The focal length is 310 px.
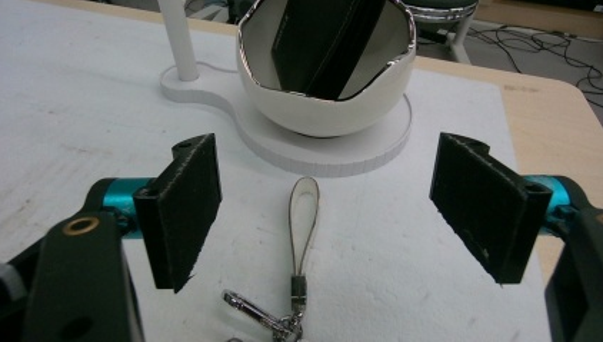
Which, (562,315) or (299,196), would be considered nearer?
(562,315)

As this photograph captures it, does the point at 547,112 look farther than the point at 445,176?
Yes

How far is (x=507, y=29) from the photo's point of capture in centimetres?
213.1

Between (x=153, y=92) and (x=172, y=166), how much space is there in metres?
0.266

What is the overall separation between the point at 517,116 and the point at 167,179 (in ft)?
1.287

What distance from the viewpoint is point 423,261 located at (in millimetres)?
201

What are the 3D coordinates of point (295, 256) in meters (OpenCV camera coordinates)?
(-0.004, 0.053, 0.193)

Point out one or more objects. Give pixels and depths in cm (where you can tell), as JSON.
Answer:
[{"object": "key ring strap", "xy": [303, 216]}, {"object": "white bowl stand", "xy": [327, 150], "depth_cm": 24.9}]

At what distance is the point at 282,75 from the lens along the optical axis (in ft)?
0.843

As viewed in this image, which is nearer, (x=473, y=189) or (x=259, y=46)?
(x=473, y=189)

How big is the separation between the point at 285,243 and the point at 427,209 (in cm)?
10.9

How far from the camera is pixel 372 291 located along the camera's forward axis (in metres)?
0.187

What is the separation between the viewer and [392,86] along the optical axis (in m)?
0.212

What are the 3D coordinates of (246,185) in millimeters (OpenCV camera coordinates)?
(-41, 11, 234)

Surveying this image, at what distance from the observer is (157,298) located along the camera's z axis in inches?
6.85

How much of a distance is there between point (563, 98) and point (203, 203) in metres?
0.464

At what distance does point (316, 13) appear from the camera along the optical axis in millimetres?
208

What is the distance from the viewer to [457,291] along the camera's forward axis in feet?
0.616
